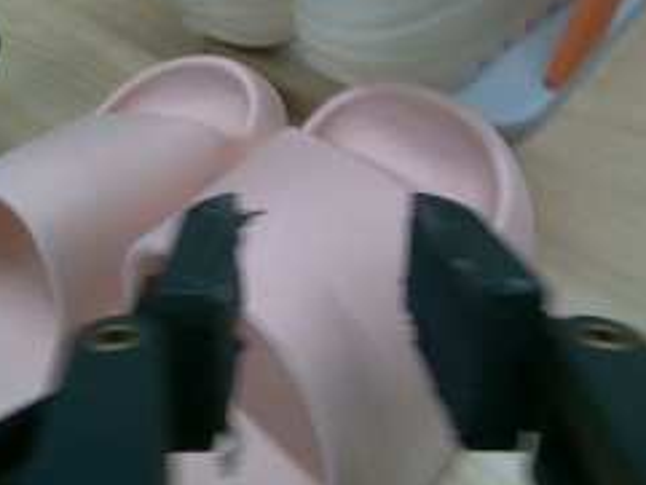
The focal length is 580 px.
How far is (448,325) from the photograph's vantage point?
0.087 meters

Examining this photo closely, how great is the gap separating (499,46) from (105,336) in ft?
0.756

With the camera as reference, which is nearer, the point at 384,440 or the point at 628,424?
the point at 628,424

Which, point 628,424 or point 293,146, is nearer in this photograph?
point 628,424

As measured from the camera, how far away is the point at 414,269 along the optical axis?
9.9 centimetres

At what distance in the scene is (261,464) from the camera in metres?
0.199

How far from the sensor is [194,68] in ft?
0.850

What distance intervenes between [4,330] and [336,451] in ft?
0.520

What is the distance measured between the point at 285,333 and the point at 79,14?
33.9 cm

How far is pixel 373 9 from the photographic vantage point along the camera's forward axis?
0.729ft

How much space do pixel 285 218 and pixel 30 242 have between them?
0.392 ft

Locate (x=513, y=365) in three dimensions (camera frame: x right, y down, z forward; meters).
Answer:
(0.025, 0.016, 0.080)

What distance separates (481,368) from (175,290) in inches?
1.64

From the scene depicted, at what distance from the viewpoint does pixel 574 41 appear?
23.2cm

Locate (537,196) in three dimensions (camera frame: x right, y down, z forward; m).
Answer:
(0.083, -0.018, 0.232)

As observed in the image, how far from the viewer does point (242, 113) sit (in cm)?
24.4

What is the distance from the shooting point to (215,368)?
79 mm

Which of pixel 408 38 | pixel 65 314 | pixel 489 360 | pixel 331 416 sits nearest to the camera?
pixel 489 360

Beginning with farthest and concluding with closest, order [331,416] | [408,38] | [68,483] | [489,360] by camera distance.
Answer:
[408,38]
[331,416]
[489,360]
[68,483]

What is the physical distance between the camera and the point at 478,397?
8.1cm

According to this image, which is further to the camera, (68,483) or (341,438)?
(341,438)

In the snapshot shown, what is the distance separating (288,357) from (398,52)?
0.462 feet

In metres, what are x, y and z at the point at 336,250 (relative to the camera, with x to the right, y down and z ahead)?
(0.003, 0.002, 0.163)
